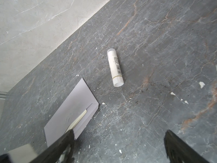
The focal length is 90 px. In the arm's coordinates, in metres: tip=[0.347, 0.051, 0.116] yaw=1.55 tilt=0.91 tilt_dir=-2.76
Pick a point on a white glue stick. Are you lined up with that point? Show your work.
White glue stick: at (115, 67)
Going straight down, the gripper lands at: (142, 125)
Error right in the picture ≈ -0.051 m
Error up in the picture ≈ 0.121 m
Picture right, in the arm's axes = (cos(yaw), sin(yaw)) = (cos(1.55), sin(1.55)) = (0.021, 1.000)
Picture up, in the arm's axes = (-sin(yaw), cos(yaw)) = (-1.000, 0.021)
Move = error right · picture right + error up · picture up = -0.051 · (0.021, 1.000) + 0.121 · (-1.000, 0.021) = (-0.122, -0.048) m
Goal = tip + move = (0.347, 0.051) + (-0.122, -0.048) = (0.225, 0.003) m
Length of the move = √((-0.122)² + (-0.048)²) = 0.131 m
Lined up (within 0.02 m)? 0.131 ≥ 0.02, so no
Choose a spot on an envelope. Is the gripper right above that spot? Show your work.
Envelope: at (74, 107)
Going straight down, the gripper lands at: (142, 125)
Error right in the picture ≈ -0.204 m
Error up in the picture ≈ 0.042 m
Picture right, in the arm's axes = (cos(yaw), sin(yaw)) = (cos(1.55), sin(1.55)) = (0.021, 1.000)
Picture up, in the arm's axes = (-sin(yaw), cos(yaw)) = (-1.000, 0.021)
Move = error right · picture right + error up · picture up = -0.204 · (0.021, 1.000) + 0.042 · (-1.000, 0.021) = (-0.046, -0.203) m
Goal = tip + move = (0.347, 0.051) + (-0.046, -0.203) = (0.301, -0.152) m
Length of the move = √((-0.046)² + (-0.203)²) = 0.208 m
Lined up (within 0.02 m)? 0.208 ≥ 0.02, so no
